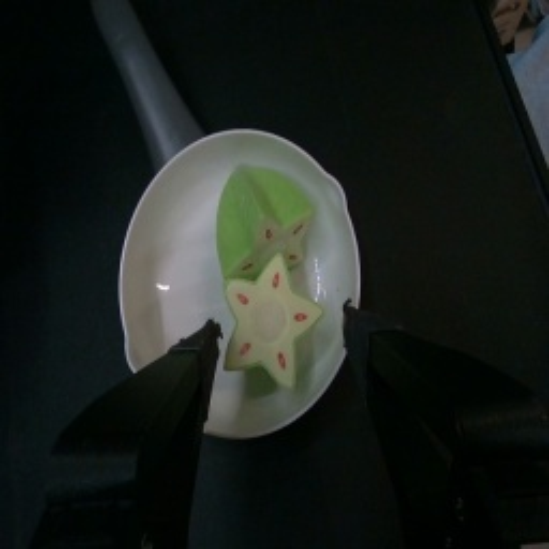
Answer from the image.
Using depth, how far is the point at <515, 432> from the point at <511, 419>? around 0.2 cm
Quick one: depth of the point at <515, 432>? around 7.2 cm
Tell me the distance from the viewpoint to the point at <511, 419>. around 7.2 cm
